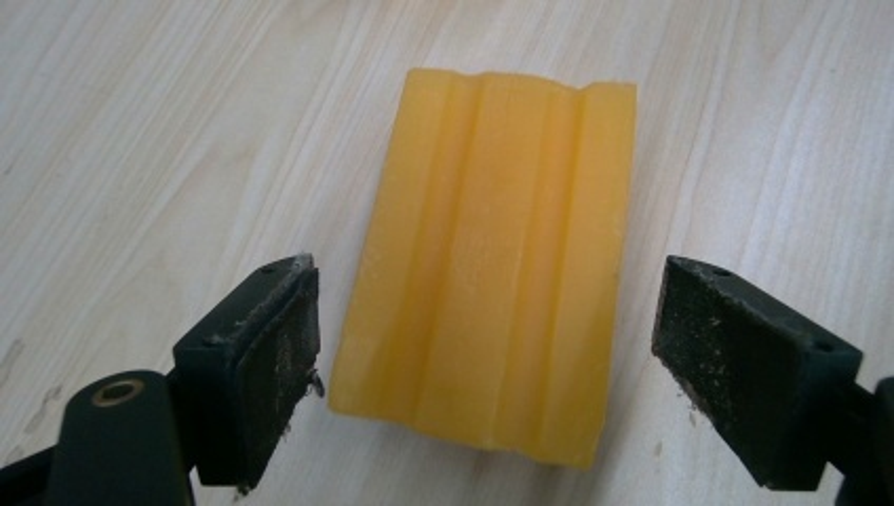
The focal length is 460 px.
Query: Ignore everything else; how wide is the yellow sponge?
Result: About 2.7 inches.
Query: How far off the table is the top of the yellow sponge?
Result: About 1.3 inches.
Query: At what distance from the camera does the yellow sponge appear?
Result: About 4.7 inches.
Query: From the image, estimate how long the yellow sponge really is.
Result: About 4.1 inches.
